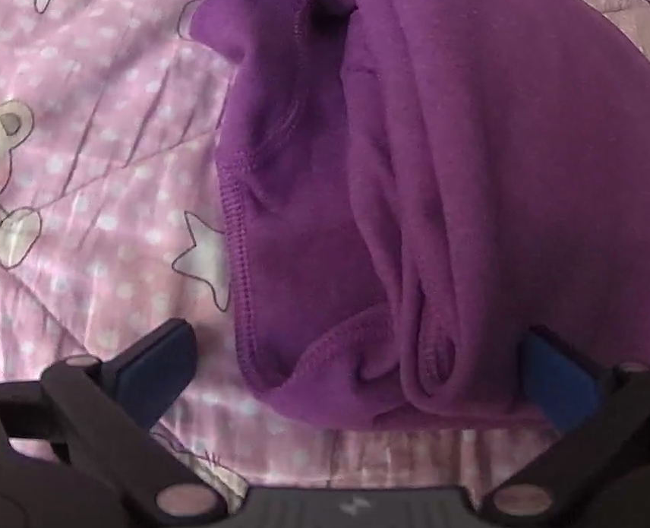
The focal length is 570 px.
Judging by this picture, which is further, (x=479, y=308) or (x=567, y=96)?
(x=567, y=96)

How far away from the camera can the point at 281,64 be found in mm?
167

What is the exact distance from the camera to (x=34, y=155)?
0.481 feet

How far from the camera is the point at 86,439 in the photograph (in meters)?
0.074

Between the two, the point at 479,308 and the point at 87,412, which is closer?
the point at 87,412

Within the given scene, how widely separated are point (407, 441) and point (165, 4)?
170 millimetres

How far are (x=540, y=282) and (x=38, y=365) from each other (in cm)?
13.9

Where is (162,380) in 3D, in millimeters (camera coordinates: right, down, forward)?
(-36, 27, 122)

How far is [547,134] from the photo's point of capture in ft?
0.548

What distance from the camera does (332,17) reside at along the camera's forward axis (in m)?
0.188

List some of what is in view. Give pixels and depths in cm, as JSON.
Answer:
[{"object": "folded purple garment", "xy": [506, 172], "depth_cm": 15.4}]

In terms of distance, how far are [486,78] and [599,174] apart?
0.182 ft

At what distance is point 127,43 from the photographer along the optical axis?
170 millimetres

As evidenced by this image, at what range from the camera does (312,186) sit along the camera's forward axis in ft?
0.571

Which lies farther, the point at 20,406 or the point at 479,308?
the point at 479,308

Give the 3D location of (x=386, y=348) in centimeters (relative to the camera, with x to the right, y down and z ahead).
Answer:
(1.6, 2.2, 14.7)

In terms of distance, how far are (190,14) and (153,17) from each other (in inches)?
0.56

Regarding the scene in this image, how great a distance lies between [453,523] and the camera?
5.9cm
